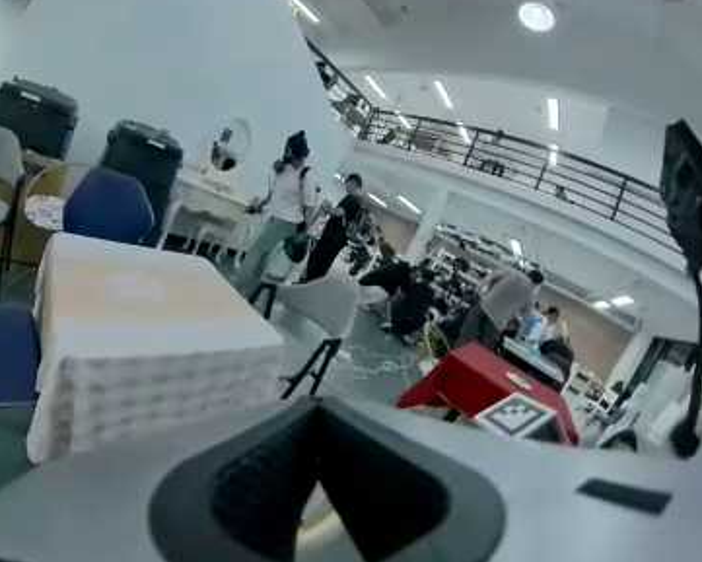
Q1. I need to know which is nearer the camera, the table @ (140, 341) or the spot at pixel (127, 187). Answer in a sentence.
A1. Pretty sure it's the table @ (140, 341).

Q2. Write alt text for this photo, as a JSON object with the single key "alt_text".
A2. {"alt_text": "Tilted wide-angle view from a gripper of a large white room with cloth-covered tables, chairs, black bins and several people at work below a railed balcony."}

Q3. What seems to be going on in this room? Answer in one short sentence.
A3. Several people appear to be working with equipment around tables in a large indoor space.

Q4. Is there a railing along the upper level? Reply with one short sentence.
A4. Yes, a dark railing runs along the upper level.

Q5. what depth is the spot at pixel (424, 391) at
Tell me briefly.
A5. Depth: 4.6ft.

